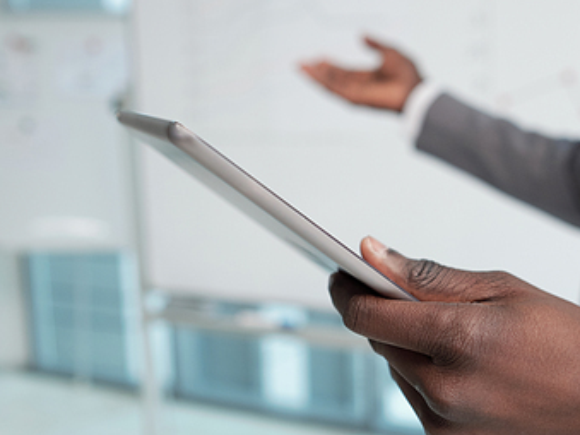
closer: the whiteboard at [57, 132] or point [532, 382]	point [532, 382]
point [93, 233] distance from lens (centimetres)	363.9
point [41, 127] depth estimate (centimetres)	367.5
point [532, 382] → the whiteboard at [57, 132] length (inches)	128.4
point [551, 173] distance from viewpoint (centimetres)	130.5
